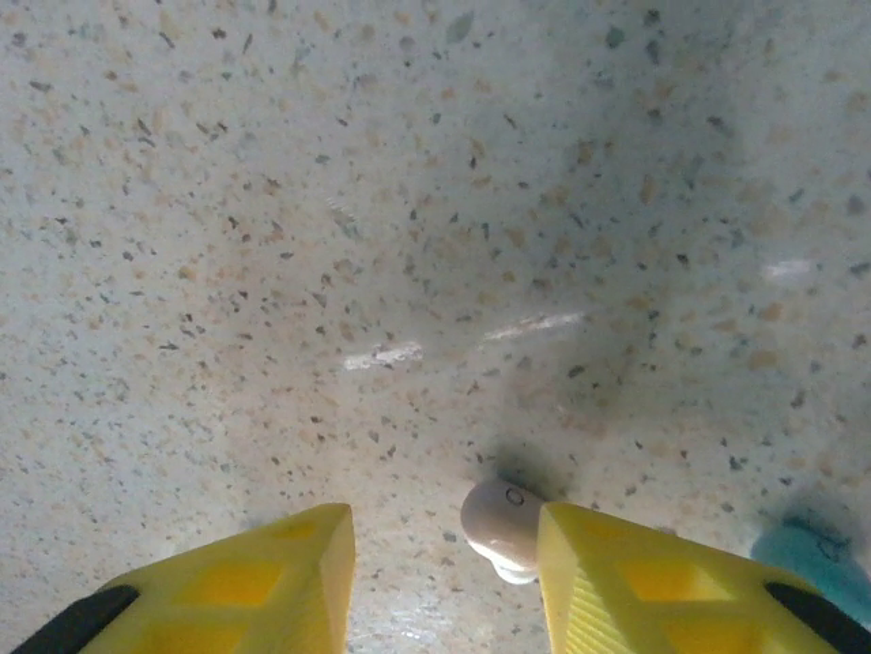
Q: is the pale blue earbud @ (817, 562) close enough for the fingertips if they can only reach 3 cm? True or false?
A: False.
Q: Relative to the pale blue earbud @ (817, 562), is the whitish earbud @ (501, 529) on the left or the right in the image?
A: left
